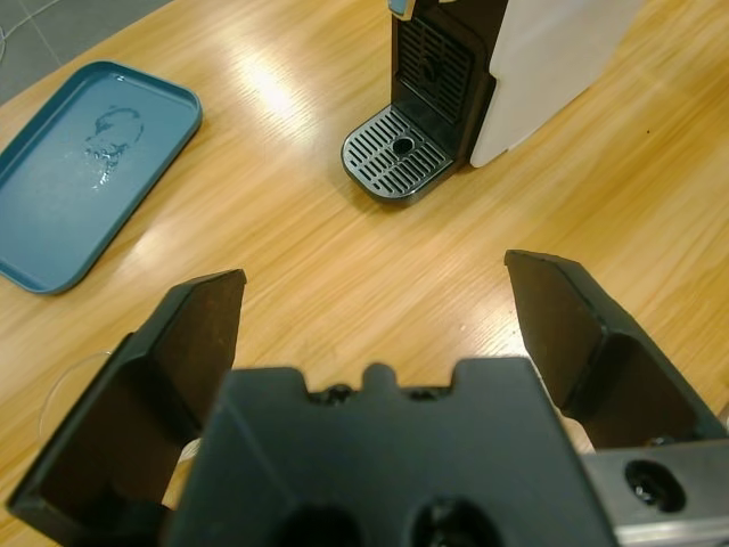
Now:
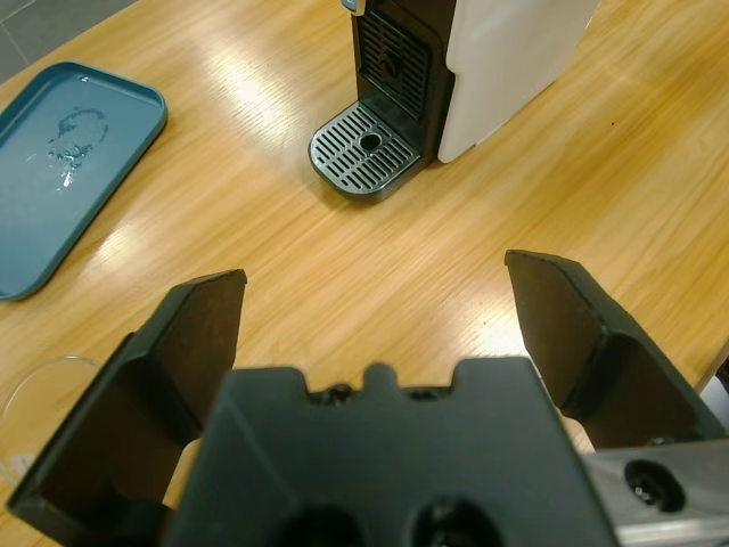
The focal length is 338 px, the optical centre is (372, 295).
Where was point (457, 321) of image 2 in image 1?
[486, 329]
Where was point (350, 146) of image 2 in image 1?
[382, 150]
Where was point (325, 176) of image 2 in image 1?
[357, 179]
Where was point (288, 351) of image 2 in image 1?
[316, 354]
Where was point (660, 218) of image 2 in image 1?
[696, 229]
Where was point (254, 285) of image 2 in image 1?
[283, 287]
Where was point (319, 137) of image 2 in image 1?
[352, 140]
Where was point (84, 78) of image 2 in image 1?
[120, 77]
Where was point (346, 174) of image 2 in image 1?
[378, 178]
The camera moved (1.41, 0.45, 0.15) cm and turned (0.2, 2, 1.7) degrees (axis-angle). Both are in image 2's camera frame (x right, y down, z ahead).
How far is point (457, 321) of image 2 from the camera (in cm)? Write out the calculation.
Match in image 1: (486, 329)
Lens distortion: small
With the camera's turn undone = (486, 329) rotated by (-0.2, -2, -1.7) degrees = (474, 327)
Disparity in x = 474 − 457 = 17 px
Pixels from centre = 474 − 372 = 102 px
Depth = (focal length × move right − pixels from centre × move ahead) / disparity = (338 × 1.41 − 102 × 0.15) / 17 = (476.58 − 15.3) / 17 = 461.28 / 17 = 27.1 cm
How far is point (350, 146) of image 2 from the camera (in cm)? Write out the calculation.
Match in image 1: (382, 150)
Lens distortion: small
With the camera's turn undone = (382, 150) rotated by (-0.2, -2, -1.7) degrees = (366, 151)
Disparity in x = 366 − 350 = 16 px
Pixels from centre = 366 − 372 = -6 px
Depth = (focal length × move right − pixels from centre × move ahead) / disparity = (338 × 1.41 − (-6) × 0.15) / 16 = (476.58 − (-0.9)) / 16 = 477.48 / 16 = 29.8 cm
